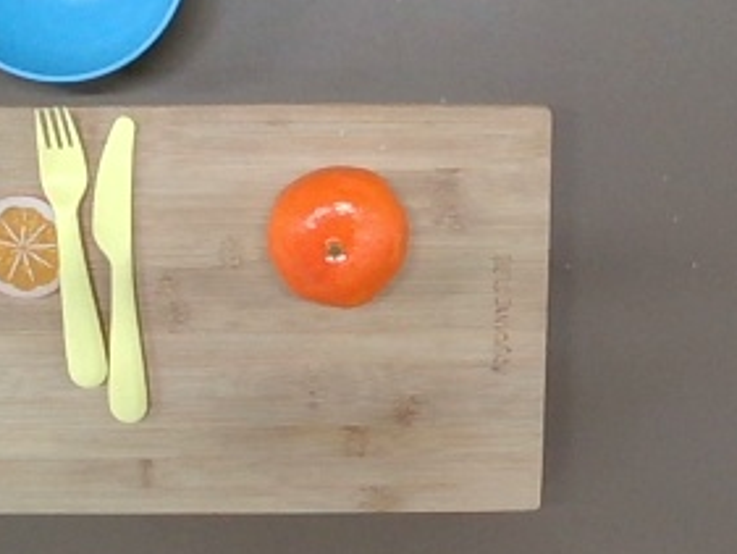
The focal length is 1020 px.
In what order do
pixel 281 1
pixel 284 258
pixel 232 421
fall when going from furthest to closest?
pixel 232 421
pixel 281 1
pixel 284 258

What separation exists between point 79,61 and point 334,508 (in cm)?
28.9

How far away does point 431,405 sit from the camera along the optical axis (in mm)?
590

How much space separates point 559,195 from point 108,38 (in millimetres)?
263

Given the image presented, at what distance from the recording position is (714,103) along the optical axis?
0.569 m

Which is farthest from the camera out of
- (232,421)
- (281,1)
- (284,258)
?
(232,421)

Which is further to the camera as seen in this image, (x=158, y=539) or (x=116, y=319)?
(x=158, y=539)

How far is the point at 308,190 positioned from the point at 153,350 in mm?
140

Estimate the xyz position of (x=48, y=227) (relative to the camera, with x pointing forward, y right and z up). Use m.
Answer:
(0.561, -0.176, 0.028)

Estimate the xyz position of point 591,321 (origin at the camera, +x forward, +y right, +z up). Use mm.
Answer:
(596, 130, -26)

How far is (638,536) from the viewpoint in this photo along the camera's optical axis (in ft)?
2.048

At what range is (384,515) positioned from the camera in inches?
24.38

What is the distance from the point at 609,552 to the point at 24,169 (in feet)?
1.347

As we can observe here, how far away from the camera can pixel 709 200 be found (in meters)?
0.581

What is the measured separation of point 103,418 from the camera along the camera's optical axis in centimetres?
59.0

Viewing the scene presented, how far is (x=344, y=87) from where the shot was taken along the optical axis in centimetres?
56.5

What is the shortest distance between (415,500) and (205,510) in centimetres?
12.3

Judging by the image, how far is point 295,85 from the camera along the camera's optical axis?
0.565 m

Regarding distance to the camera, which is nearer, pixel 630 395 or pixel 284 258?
pixel 284 258

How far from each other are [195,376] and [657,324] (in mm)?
269

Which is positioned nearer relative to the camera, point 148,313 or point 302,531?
point 148,313

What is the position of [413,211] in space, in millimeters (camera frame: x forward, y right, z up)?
(566, 25, 37)

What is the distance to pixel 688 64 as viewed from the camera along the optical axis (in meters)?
0.564
